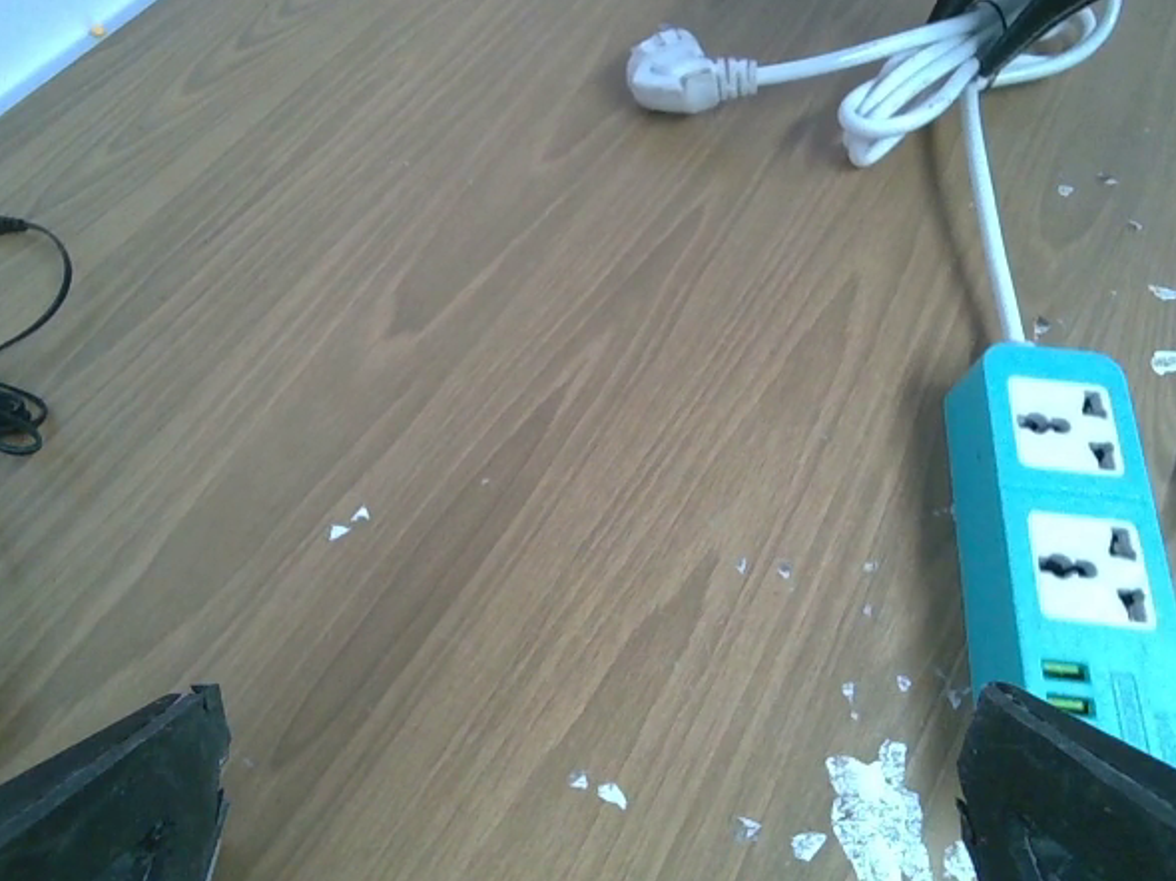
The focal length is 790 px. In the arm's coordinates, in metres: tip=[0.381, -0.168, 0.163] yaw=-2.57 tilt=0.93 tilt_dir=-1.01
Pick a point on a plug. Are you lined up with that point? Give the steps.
Plug: at (672, 76)
Spot straight below the gripper: (584, 816)
Offset right in the picture ≈ 0.041 m
Offset up in the picture ≈ 0.290 m
Picture right, in the arm's axes = (cos(yaw), sin(yaw)) = (cos(-2.57), sin(-2.57)) = (-0.841, -0.541)
Picture up, in the arm's axes = (-sin(yaw), cos(yaw)) = (0.541, -0.841)
Move = offset right · picture right + offset up · picture up = 0.041 · (-0.841, -0.541) + 0.290 · (0.541, -0.841) = (0.122, -0.266) m
Target = tip + move = (0.381, -0.168) + (0.122, -0.266) = (0.503, -0.434) m
Length of the move = √(0.122² + (-0.266)²) = 0.293 m
Lined up (within 0.02 m)? 0.293 ≥ 0.02, so no
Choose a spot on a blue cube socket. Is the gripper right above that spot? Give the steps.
Blue cube socket: at (1061, 551)
Spot straight below the gripper: (584, 816)
Offset right in the picture ≈ 0.142 m
Offset up in the picture ≈ 0.068 m
Picture right, in the arm's axes = (cos(yaw), sin(yaw)) = (cos(-2.57), sin(-2.57)) = (-0.841, -0.541)
Picture up, in the arm's axes = (-sin(yaw), cos(yaw)) = (0.541, -0.841)
Move = offset right · picture right + offset up · picture up = 0.142 · (-0.841, -0.541) + 0.068 · (0.541, -0.841) = (-0.083, -0.134) m
Target = tip + move = (0.381, -0.168) + (-0.083, -0.134) = (0.298, -0.302) m
Length of the move = √((-0.083)² + (-0.134)²) = 0.158 m
Lined up (within 0.02 m)? 0.158 ≥ 0.02, so no
